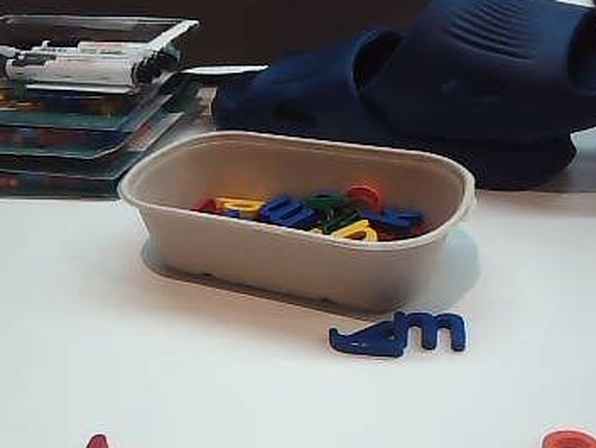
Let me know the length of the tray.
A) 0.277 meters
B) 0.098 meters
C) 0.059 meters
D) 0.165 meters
D

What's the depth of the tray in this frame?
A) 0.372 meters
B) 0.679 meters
A

